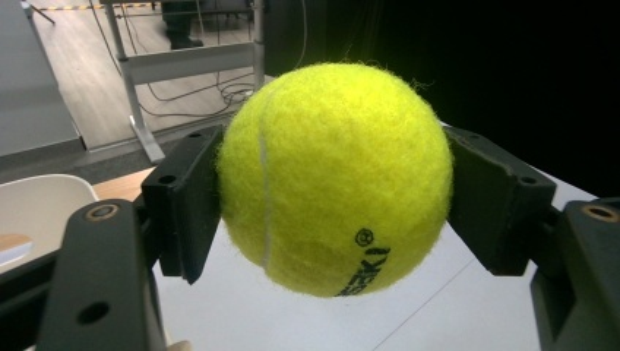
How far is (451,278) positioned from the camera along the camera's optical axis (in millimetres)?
349

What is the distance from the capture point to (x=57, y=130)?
1.479m

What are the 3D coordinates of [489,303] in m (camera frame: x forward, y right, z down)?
(0.328, 0.189, 0.135)

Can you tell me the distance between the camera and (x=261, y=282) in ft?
1.041

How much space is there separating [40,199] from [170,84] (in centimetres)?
233.7

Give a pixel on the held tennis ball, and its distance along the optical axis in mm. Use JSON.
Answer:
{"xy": [332, 176], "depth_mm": 76}

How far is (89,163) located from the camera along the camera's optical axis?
4.876 feet

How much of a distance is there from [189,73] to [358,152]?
191.2 centimetres

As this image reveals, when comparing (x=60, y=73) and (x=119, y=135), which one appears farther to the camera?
(x=60, y=73)

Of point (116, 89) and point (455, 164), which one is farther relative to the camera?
point (116, 89)

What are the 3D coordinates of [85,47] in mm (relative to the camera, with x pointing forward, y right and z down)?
(2778, -1973, -1129)

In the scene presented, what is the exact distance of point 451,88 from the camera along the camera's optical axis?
1312 millimetres

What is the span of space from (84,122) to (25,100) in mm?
423

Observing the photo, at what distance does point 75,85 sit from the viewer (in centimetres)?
213.8

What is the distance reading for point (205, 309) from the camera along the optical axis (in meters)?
0.288

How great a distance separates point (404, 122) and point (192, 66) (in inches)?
74.71

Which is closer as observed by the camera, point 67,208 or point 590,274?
point 590,274

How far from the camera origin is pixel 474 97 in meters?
1.231
